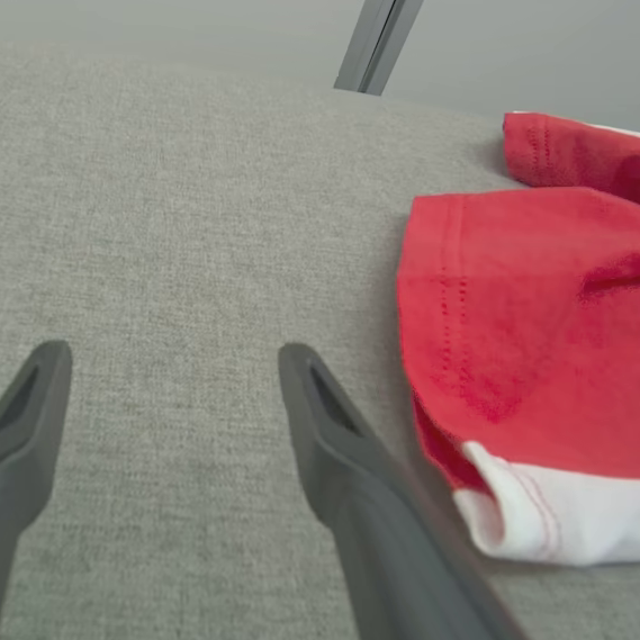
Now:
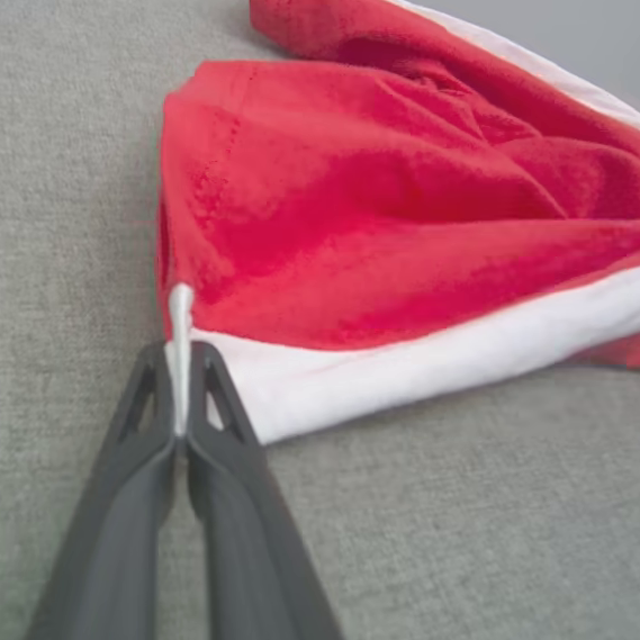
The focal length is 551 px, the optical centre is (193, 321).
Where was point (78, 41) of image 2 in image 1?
[383, 199]
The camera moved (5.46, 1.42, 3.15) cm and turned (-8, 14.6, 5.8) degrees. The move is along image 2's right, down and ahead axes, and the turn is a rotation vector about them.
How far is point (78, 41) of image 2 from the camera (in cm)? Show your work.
Match in image 1: (383, 199)
Lens distortion: small
Corrected for the turn = (383, 199) rotated by (8, -14.6, -5.8) degrees = (224, 112)
Shift in x = 224 - 78 = 146 px
Pixels from centre = 224 - 193 = 31 px
Depth = (focal length * move right - pixels from centre * move ahead) / shift = (551 * 5.46 - 31 * 3.15) / 146 = (3008.46 - 97.65) / 146 = 2910.81 / 146 = 19.9 cm
